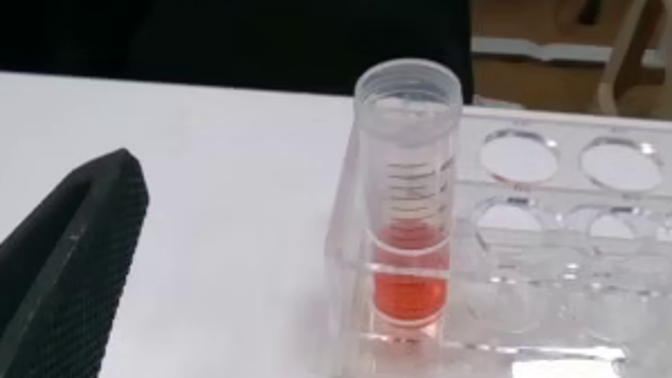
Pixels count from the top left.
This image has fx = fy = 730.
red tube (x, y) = [407, 203]
